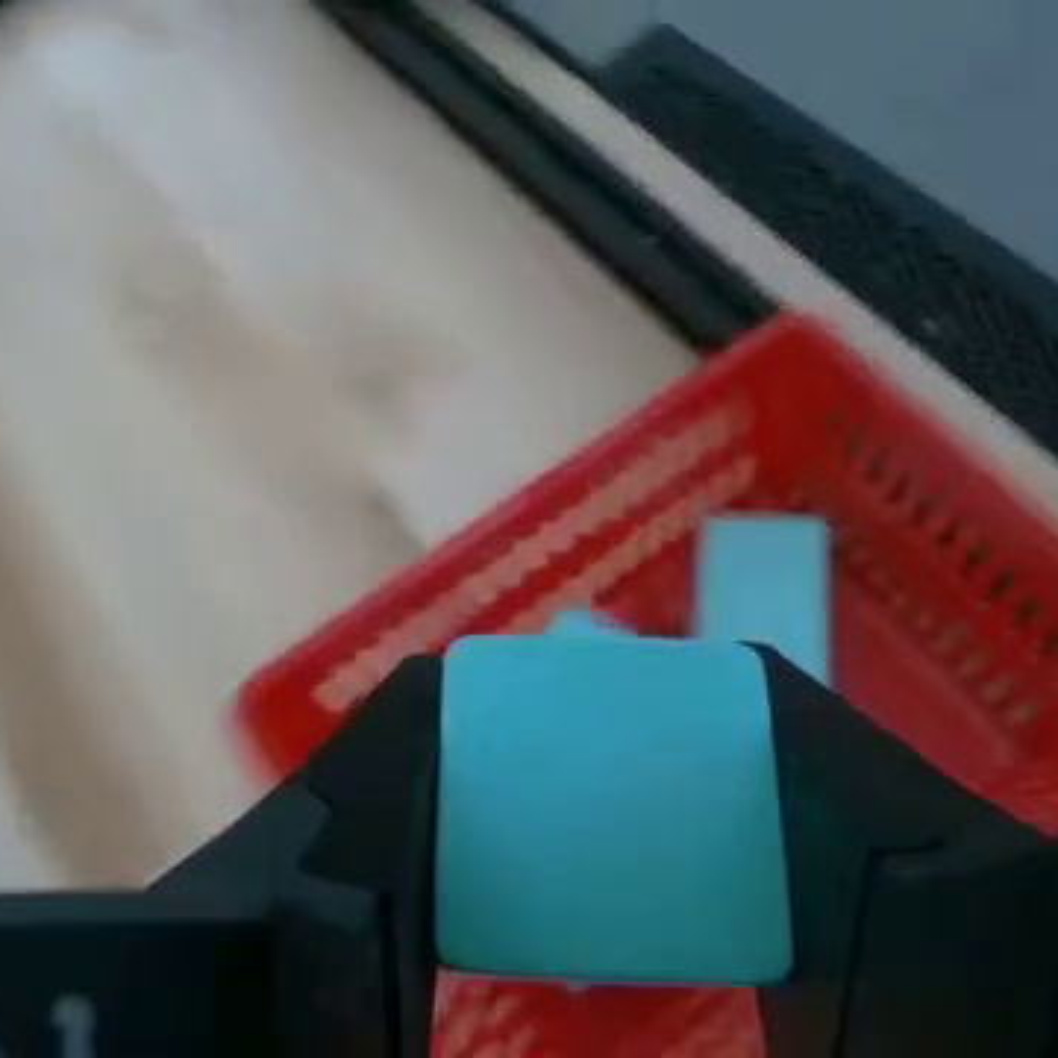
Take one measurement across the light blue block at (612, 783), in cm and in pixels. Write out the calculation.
Physical span ≈ 2.8 cm
Edges: (612, 639), (612, 980)
Apparent span = 980 - 639 = 341 px
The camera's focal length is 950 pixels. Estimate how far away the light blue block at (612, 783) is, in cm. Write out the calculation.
Distance from the camera = focal length · physical span / apparent span = 950 · 2.8 / 341 = 7.8 cm
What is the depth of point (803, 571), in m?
0.219
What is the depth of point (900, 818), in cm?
6.6
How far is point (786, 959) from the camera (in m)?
0.071
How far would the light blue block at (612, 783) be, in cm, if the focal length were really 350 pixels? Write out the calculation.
Distance from the camera = focal length · physical span / apparent span = 350 · 2.8 / 341 = 2.9 cm
